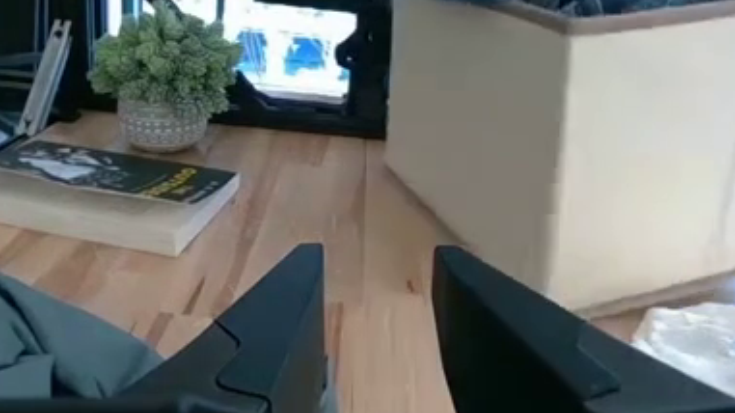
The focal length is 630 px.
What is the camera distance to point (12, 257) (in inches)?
17.03

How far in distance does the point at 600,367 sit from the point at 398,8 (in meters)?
0.53

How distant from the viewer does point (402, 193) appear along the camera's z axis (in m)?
0.62

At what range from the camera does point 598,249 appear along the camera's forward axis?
1.352ft

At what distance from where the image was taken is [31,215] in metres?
0.47

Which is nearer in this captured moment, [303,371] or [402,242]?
[303,371]

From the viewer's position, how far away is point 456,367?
3.73 inches

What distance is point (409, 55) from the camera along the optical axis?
22.25 inches

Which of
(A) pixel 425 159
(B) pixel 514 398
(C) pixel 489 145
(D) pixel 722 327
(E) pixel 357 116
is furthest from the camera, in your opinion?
(E) pixel 357 116

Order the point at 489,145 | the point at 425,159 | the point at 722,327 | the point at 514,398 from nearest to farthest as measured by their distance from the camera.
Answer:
the point at 514,398
the point at 722,327
the point at 489,145
the point at 425,159

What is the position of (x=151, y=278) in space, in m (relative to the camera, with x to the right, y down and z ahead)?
(-0.153, 0.051, 0.433)

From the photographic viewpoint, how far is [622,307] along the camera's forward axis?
441mm

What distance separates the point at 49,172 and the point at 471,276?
0.52 m

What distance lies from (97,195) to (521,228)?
1.080 feet

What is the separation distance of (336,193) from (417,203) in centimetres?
7.8

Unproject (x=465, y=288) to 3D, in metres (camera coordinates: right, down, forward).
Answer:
(0.013, 0.011, 0.088)

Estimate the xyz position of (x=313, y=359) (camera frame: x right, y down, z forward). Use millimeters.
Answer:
(-8, 21, 86)

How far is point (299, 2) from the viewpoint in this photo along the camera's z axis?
43.90 inches

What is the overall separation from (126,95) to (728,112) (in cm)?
51.1

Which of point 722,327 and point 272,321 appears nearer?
point 272,321

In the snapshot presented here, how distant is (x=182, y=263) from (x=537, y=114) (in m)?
0.27

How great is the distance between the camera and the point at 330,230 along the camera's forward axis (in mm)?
535
